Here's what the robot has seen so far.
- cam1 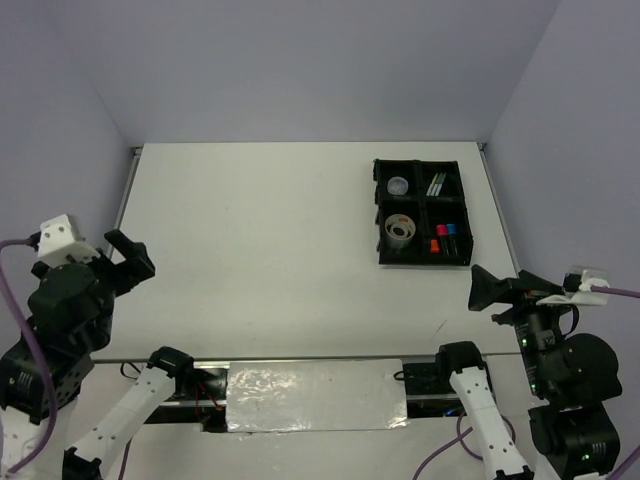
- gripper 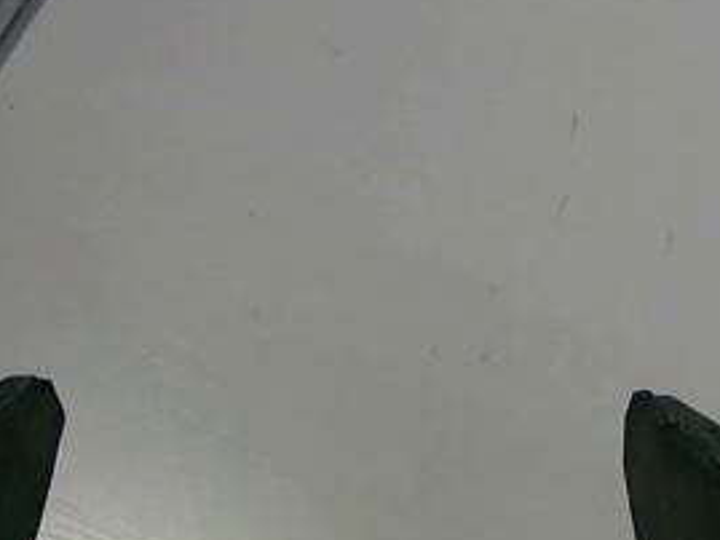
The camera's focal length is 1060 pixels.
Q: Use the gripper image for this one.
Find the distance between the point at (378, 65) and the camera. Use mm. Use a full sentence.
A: Seen from the camera, the point at (378, 65) lies at a depth of 596mm.
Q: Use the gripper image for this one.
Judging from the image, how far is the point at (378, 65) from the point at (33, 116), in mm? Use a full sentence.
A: In the real scene, the point at (378, 65) and the point at (33, 116) are separated by 189mm, point to point.
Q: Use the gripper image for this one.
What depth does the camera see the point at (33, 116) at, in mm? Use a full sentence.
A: Relative to the camera, the point at (33, 116) sits at a depth of 543mm.
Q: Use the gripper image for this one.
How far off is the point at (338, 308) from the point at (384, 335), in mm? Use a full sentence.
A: From the point at (384, 335) to the point at (338, 308) it is 26mm.
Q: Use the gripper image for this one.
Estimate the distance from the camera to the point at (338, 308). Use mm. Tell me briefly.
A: The camera is separated from the point at (338, 308) by 530mm.
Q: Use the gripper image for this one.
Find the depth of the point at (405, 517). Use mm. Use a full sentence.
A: The distance between the camera and the point at (405, 517) comes out to 491mm.
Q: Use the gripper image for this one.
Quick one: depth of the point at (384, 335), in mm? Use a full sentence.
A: The picture puts the point at (384, 335) at a depth of 528mm.
